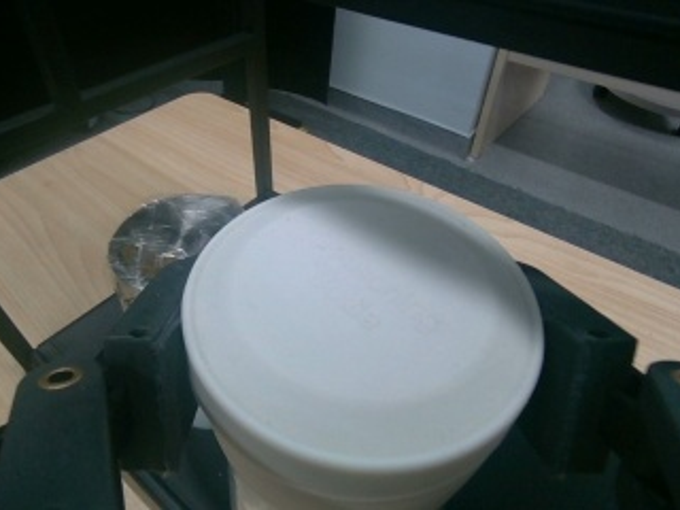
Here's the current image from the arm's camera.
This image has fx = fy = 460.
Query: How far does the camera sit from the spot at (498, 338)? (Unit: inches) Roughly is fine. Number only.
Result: 3
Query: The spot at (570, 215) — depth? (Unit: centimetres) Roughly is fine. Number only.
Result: 148
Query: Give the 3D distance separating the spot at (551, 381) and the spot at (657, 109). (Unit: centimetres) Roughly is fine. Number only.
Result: 227
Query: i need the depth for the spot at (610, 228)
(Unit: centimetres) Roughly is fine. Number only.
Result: 145
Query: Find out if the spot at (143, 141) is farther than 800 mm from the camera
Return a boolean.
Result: False
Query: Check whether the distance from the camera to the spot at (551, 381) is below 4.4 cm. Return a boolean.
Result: False
